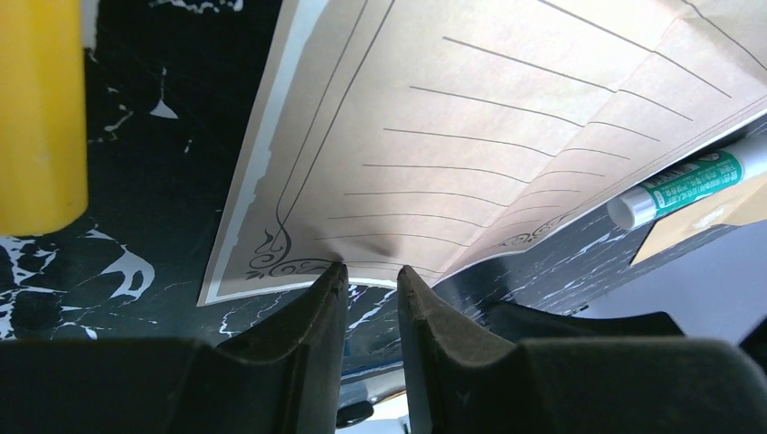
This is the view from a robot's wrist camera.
* **the glue stick @ (706, 174) side relative to gripper (left/right):** right
* **approach-axis distance from the fingertips to the glue stick @ (706, 174) (centimeters):** 5.4
